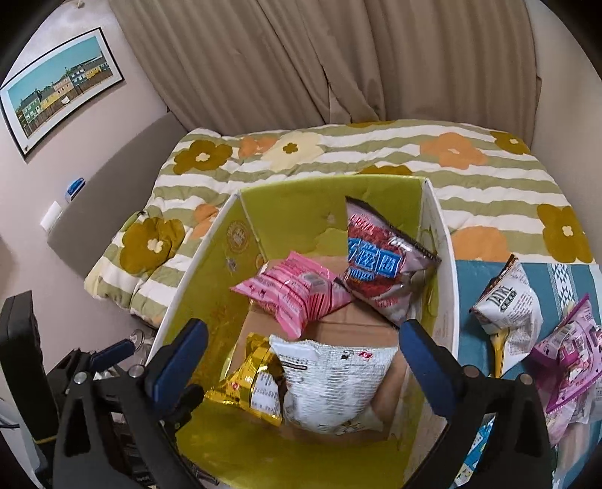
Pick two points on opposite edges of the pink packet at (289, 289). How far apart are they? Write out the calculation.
True span ≈ 7.8 cm
Edge pixels: (273, 266), (310, 321)
Span in pixels = sqrt((310 - 273)^2 + (321 - 266)^2) = 66 px
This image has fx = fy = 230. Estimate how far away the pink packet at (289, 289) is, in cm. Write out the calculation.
Depth = focal length * true span / span in pixels = 230 * 7.8 / 66 = 27.2 cm
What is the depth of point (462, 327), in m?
0.226
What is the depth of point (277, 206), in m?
0.308
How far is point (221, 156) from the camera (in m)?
1.015
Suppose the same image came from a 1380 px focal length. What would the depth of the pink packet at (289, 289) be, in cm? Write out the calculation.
Depth = focal length * true span / span in pixels = 1380 * 7.8 / 66 = 163.1 cm
